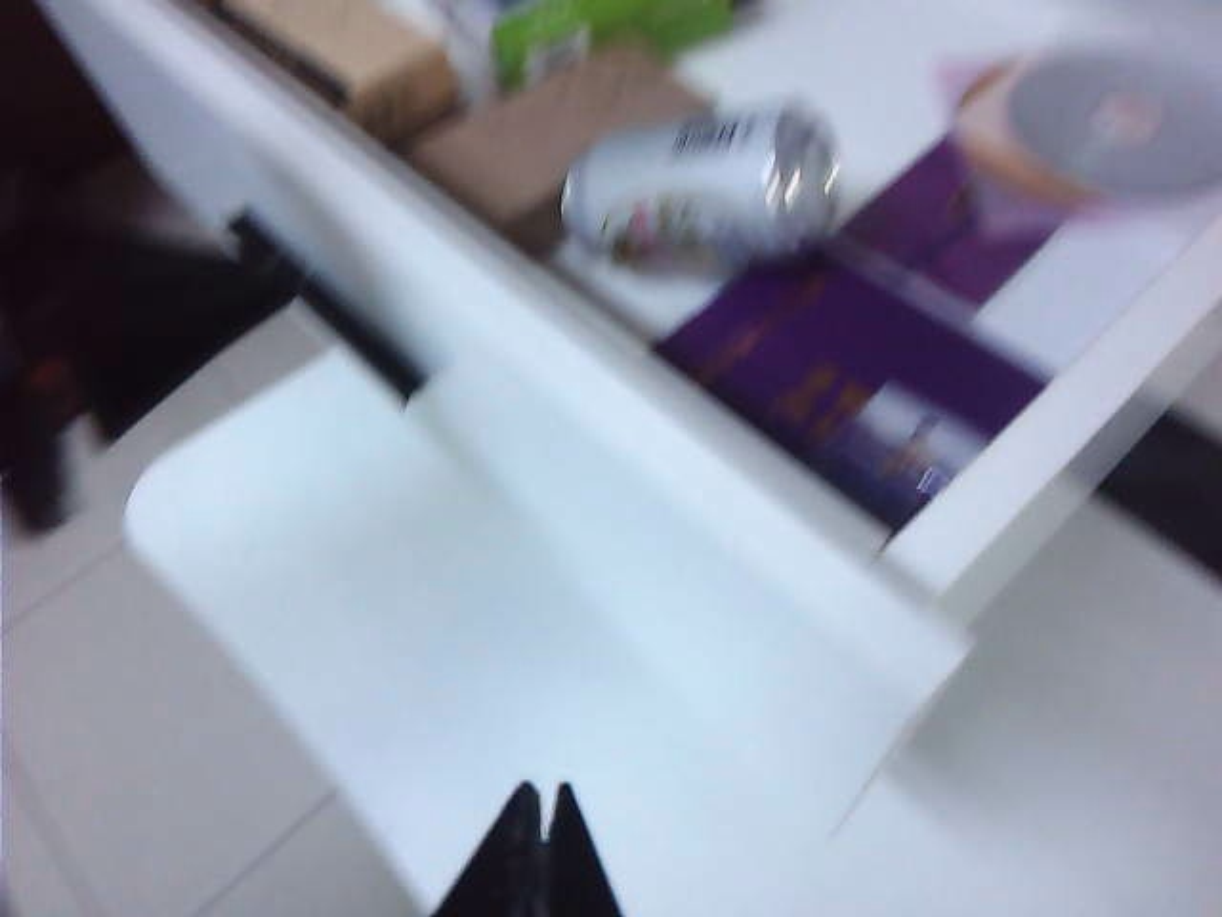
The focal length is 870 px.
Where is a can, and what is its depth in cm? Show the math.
Pixel: (728, 190)
Endpoints: (561, 207), (836, 176)
Size in pixels = √((836 - 561)² + (207 - 176)²) = 277 px
Actual size ≈ 12.3 cm
Distance from the camera = focal length × actual size / size in pixels = 870 × 12.3 / 277 = 38.6 cm
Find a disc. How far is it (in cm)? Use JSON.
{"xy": [1127, 125], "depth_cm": 44.1}
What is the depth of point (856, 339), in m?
0.371
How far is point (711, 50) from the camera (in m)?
0.531
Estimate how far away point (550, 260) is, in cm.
43.8
